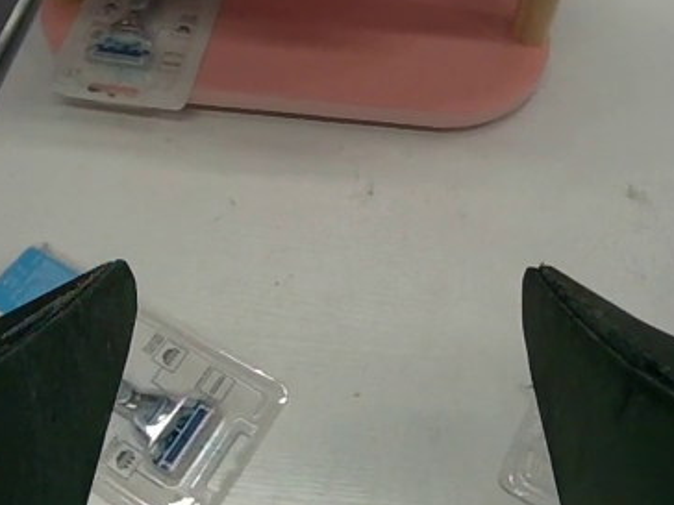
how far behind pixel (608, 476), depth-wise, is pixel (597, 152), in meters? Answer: 0.433 m.
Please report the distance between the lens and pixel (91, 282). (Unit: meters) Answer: 0.131 m.
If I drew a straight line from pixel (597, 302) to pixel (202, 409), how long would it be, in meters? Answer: 0.343 m.
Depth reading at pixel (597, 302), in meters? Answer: 0.119 m.
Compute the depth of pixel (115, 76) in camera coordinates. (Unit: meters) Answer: 0.515 m.
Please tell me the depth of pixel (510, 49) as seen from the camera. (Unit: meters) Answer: 0.544 m.
